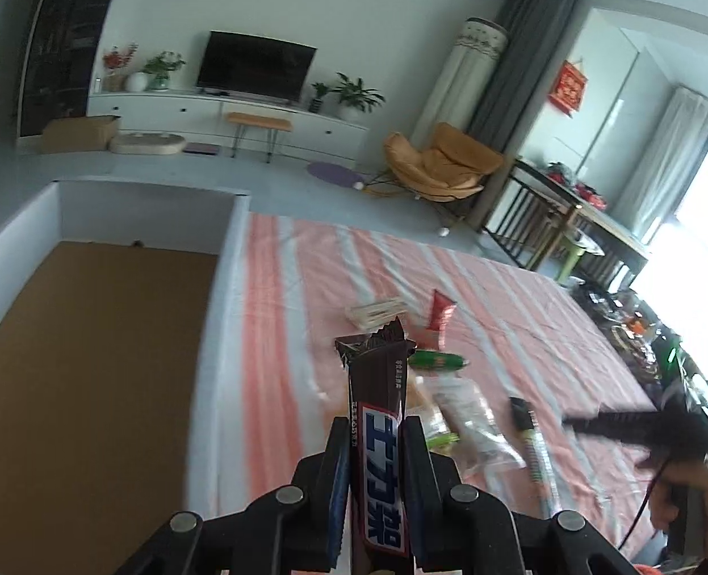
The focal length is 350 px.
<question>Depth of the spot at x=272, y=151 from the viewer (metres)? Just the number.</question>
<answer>2.62</answer>
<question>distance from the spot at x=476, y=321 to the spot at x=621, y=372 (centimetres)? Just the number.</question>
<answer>47</answer>
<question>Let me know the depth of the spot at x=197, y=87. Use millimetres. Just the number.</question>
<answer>2297</answer>
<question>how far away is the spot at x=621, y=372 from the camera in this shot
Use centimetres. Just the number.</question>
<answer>66</answer>
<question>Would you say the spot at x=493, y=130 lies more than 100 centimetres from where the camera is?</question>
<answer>Yes.</answer>
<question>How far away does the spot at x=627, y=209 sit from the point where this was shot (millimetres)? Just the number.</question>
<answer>2657</answer>
